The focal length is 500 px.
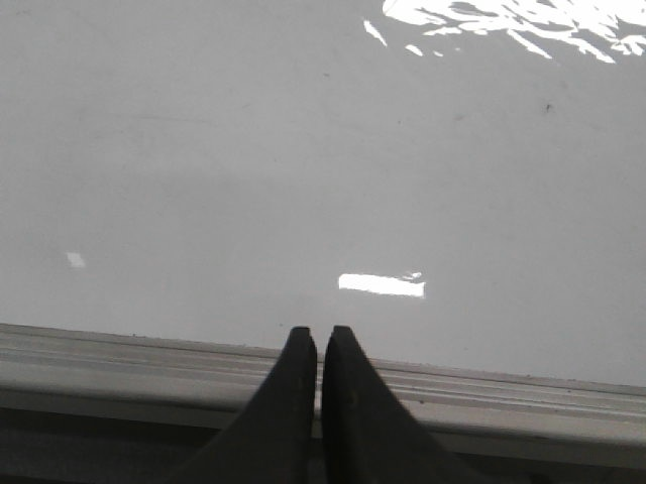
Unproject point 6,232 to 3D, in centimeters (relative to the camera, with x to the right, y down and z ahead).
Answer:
(-10.6, 0.4, 16.8)

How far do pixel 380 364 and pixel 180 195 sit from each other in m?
0.09

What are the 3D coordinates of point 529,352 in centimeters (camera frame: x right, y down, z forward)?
(7.0, 4.5, 17.2)

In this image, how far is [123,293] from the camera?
0.17 m

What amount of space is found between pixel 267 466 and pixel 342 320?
0.11 metres

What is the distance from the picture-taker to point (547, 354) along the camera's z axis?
172 millimetres

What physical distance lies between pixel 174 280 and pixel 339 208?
0.06 metres

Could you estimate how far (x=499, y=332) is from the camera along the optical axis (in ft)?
0.56

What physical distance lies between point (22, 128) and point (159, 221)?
0.185 feet

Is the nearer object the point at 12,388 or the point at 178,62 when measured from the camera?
the point at 12,388

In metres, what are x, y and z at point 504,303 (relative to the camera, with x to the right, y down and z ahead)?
(0.063, 0.028, 0.174)

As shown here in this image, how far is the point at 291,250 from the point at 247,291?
20mm

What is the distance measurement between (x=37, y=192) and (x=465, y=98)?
0.508 feet

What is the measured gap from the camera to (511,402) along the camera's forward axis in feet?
0.55

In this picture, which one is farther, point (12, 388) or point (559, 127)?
point (559, 127)

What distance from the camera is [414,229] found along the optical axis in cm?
17.8

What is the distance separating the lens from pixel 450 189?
18.2 cm

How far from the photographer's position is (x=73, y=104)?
0.17 m

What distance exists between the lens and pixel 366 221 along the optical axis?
177 mm

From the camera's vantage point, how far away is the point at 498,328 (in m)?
0.17

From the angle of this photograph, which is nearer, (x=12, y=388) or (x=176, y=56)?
(x=12, y=388)
